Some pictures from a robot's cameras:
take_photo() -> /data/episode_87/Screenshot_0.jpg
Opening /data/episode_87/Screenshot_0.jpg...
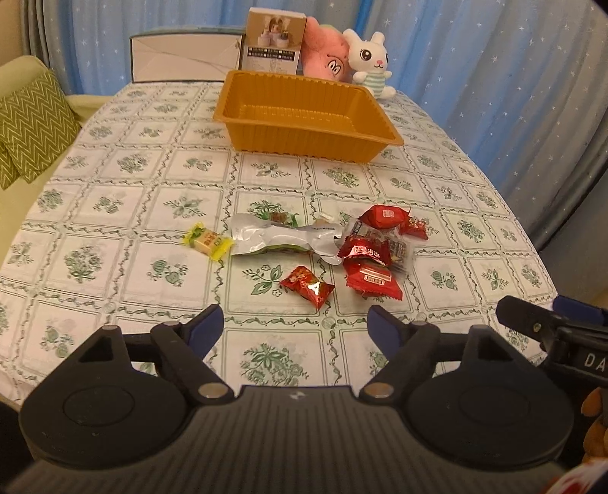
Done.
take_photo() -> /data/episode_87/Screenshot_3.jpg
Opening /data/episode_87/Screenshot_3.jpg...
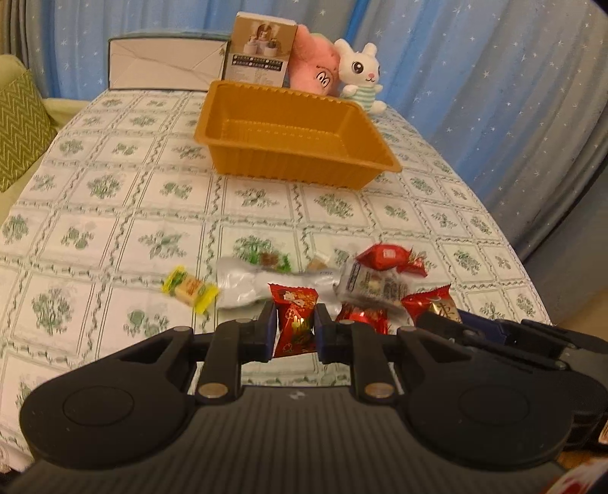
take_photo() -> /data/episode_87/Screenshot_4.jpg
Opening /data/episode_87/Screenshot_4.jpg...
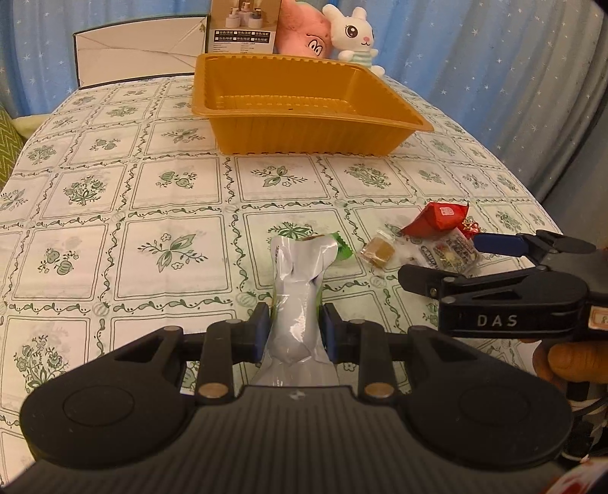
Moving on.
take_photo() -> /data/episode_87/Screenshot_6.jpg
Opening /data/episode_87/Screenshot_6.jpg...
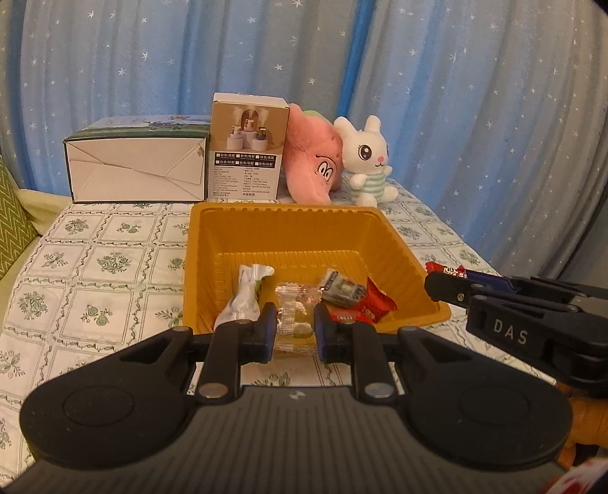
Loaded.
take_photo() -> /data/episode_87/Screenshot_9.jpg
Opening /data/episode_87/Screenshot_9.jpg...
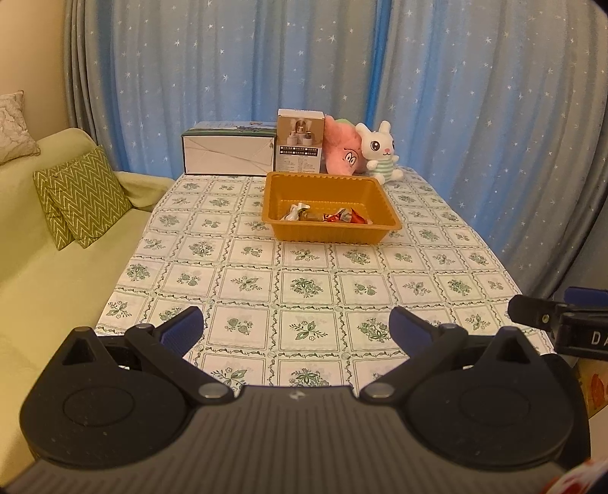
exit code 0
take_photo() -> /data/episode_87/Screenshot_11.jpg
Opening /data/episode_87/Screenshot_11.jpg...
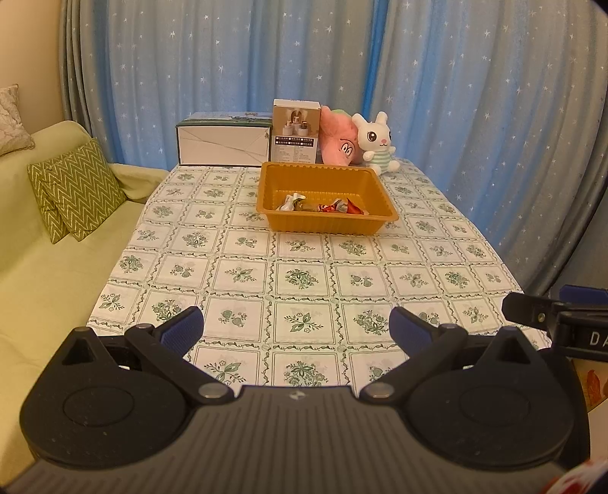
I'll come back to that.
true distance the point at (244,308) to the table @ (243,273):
2.9 inches
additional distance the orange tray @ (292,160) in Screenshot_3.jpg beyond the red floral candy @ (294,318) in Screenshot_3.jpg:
7.9 inches
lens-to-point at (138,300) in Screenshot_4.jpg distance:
6.5 inches
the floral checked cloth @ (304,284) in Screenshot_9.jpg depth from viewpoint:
18.8 inches
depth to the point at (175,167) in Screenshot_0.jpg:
13.9 inches
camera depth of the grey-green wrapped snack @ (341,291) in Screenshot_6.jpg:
13.3 inches
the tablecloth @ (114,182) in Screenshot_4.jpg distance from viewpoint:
9.2 inches
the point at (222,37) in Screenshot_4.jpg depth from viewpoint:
17.1 inches
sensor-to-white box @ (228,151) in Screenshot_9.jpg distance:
30.3 inches
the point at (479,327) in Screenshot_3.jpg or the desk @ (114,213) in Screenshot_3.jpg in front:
The point at (479,327) in Screenshot_3.jpg
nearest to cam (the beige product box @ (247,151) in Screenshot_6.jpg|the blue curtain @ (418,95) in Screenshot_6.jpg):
The beige product box
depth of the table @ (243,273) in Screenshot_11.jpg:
18.2 inches
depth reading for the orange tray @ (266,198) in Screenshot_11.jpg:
22.3 inches
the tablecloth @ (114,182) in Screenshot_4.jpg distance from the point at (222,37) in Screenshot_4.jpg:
15.5 inches
